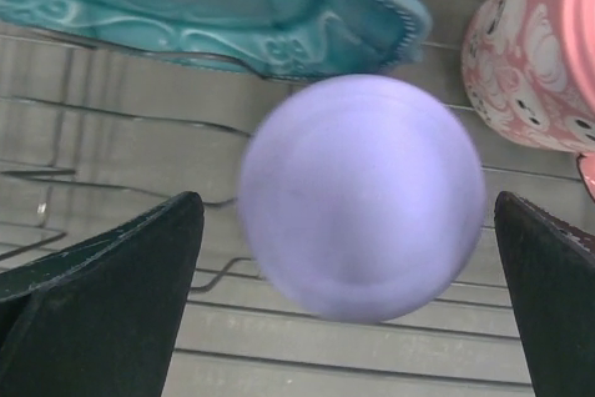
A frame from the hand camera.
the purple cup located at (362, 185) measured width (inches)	2.4
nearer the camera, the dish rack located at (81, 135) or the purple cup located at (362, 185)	purple cup
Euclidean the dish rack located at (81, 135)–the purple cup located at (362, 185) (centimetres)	20.7
